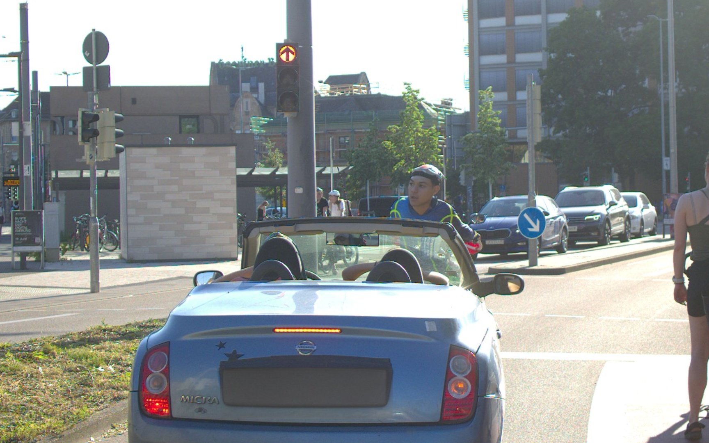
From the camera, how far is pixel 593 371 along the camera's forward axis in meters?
12.3

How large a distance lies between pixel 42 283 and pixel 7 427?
1847 cm

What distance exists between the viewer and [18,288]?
25.2 metres

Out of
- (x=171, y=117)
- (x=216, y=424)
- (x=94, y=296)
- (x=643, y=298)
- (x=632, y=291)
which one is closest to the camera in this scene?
(x=216, y=424)

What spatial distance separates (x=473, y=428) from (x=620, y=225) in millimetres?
33250

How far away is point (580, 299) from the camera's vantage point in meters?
20.5

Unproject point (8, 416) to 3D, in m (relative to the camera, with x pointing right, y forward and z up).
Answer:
(-2.21, 8.95, -1.24)

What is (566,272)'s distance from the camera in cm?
2583

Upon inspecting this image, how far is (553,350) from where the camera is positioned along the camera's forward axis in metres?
13.9

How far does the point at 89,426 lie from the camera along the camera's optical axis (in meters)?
8.74

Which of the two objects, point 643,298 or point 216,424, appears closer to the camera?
point 216,424

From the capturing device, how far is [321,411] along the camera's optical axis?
588cm

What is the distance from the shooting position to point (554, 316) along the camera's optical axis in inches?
698

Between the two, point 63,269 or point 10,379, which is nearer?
point 10,379

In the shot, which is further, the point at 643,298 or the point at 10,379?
the point at 643,298

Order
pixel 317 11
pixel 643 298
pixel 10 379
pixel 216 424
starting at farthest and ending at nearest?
pixel 643 298 > pixel 317 11 > pixel 10 379 > pixel 216 424

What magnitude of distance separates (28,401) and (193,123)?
6363cm

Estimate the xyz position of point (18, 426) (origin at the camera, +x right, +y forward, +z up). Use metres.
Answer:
(-2.08, 8.70, -1.26)

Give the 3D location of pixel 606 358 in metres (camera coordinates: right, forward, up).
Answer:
(2.39, 13.36, -1.29)

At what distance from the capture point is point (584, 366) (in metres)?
12.8

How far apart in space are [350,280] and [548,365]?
586 cm

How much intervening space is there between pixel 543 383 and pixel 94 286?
1550 cm

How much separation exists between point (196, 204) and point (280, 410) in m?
29.0
